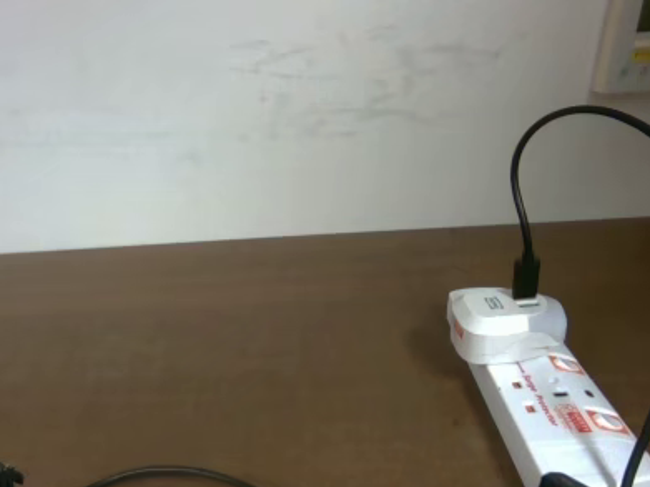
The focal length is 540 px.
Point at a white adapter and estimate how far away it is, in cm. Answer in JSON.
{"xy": [569, 437], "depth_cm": 29.3}
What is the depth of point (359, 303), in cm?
48.6
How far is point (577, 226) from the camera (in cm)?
60.6
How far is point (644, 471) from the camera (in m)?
0.271
